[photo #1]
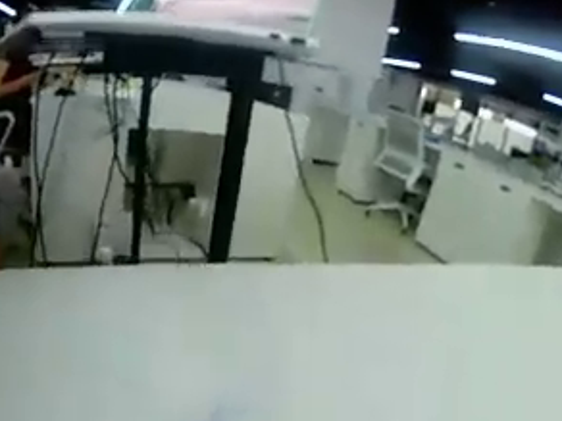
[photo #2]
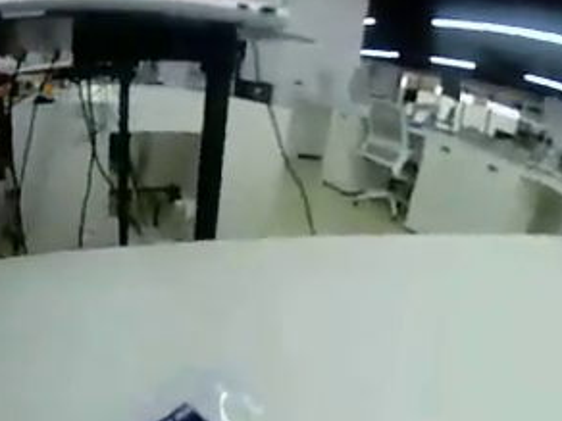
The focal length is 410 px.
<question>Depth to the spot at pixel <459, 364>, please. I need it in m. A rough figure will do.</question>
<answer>Approximately 0.2 metres</answer>
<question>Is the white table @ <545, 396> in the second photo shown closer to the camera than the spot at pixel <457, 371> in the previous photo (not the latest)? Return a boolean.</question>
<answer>True</answer>
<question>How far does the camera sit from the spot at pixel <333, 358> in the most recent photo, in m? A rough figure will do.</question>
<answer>Approximately 0.2 metres</answer>
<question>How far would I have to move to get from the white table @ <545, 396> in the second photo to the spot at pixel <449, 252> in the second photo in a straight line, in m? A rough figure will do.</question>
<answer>Approximately 0.2 metres</answer>
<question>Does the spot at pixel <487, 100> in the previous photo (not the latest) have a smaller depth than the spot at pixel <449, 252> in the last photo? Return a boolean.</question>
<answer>False</answer>
